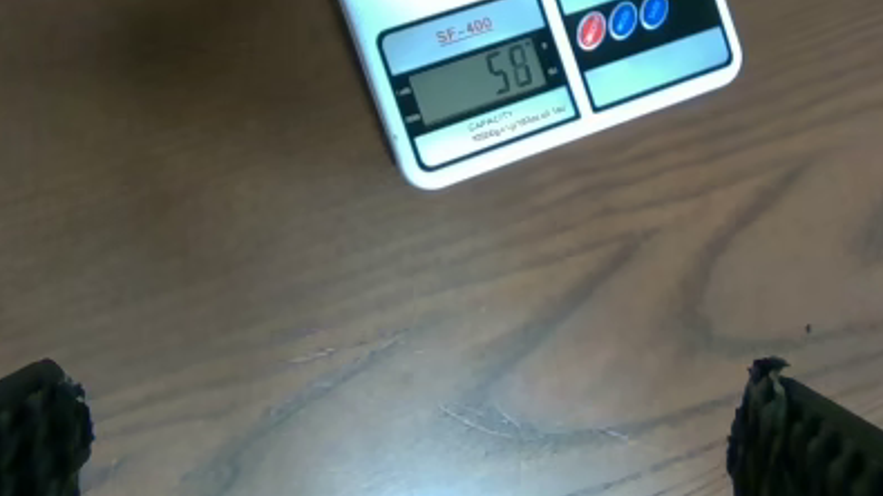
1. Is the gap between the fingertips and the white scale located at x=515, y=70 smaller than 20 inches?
yes
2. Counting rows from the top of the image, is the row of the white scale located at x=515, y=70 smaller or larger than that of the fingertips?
smaller
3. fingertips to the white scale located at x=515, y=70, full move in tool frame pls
right by 1.5 inches, then down by 0.8 inches, then forward by 7.8 inches
